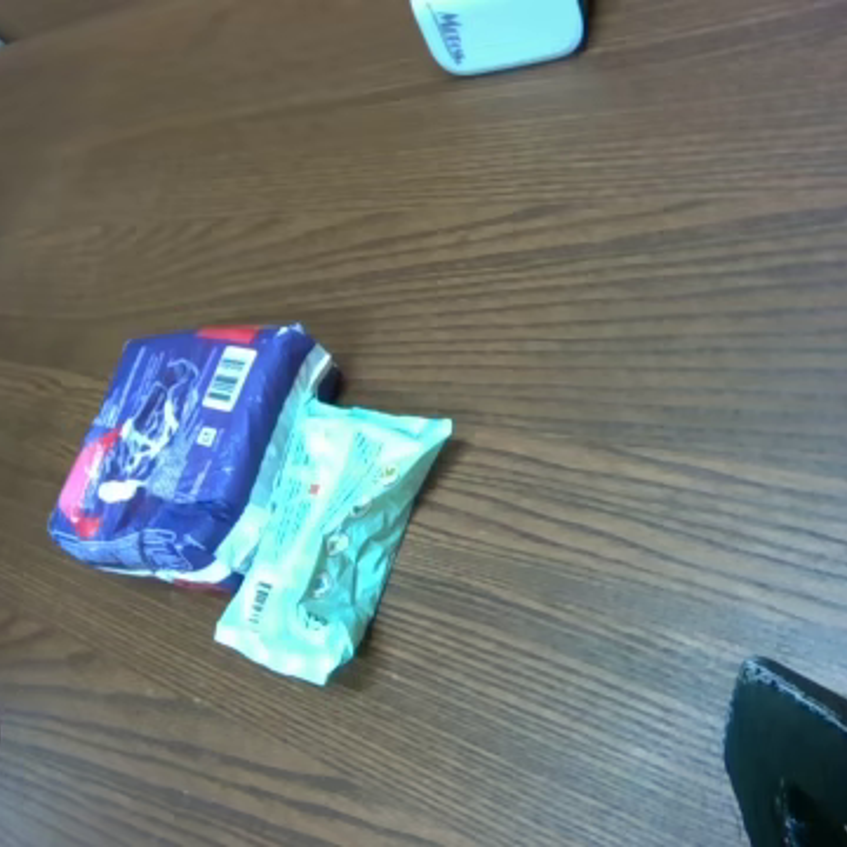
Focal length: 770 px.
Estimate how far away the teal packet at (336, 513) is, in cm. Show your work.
True size ≈ 12.2 cm
Opposite edges: (271, 669), (379, 413)
Size in pixels = sqrt((379 - 271)^2 + (669 - 413)^2) = 278 px
Depth = focal length * true size / size in pixels = 770 * 12.2 / 278 = 33.8 cm
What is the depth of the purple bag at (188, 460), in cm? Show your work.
True size ≈ 13.1 cm
Opposite edges: (138, 575), (247, 328)
Size in pixels = sqrt((247 - 138)^2 + (575 - 328)^2) = 270 px
Depth = focal length * true size / size in pixels = 770 * 13.1 / 270 = 37.4 cm
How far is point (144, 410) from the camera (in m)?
0.382
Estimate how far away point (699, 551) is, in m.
0.283
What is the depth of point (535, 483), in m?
0.327
